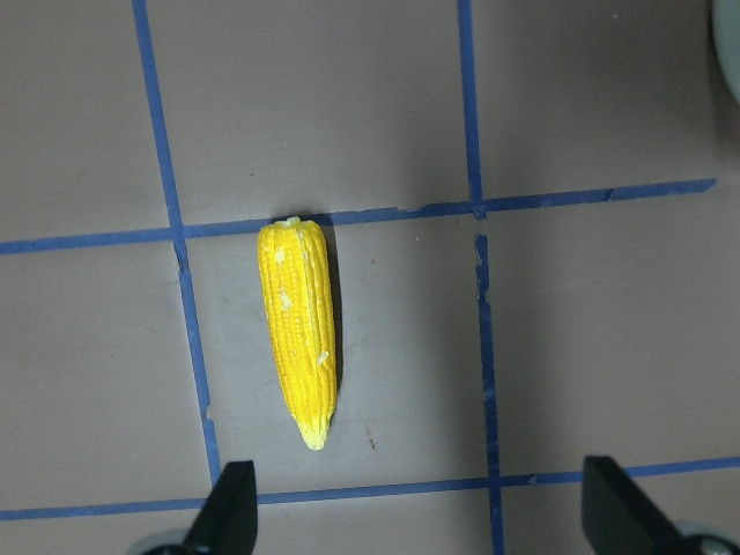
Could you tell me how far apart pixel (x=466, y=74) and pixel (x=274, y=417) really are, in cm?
I get 30.9 centimetres.
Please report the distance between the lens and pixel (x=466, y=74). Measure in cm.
Approximately 38.8 centimetres.
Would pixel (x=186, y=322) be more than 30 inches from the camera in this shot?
No.
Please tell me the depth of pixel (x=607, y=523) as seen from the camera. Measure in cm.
12.9 centimetres or so.
